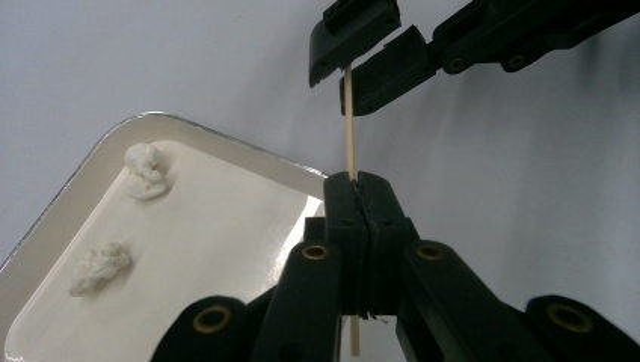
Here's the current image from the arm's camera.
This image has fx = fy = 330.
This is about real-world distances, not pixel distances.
From point <21, 189> to point <267, 153> it is 0.149 m.
From where the picture was taken, point <147, 211> is about 0.175 m away.
By my estimate, point <178, 121> is 0.176 m from the camera.
The distance between the lens and point <483, 95> is 0.191 m.
